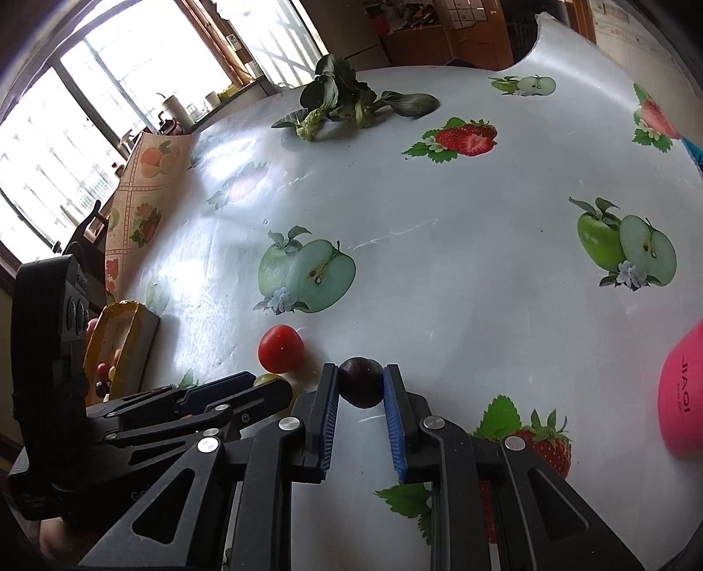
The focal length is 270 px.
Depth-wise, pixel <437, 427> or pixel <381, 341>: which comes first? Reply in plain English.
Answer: Pixel <437, 427> is closer.
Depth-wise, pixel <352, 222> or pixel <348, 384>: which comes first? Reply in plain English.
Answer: Pixel <348, 384> is closer.
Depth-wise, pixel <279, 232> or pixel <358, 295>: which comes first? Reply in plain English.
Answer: Pixel <358, 295> is closer.
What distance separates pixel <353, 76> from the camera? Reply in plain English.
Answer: That's 24.8 cm.
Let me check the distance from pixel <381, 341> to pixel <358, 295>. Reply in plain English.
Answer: Approximately 3.8 cm.
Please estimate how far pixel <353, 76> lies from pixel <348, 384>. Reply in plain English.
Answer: About 34.1 cm apart.
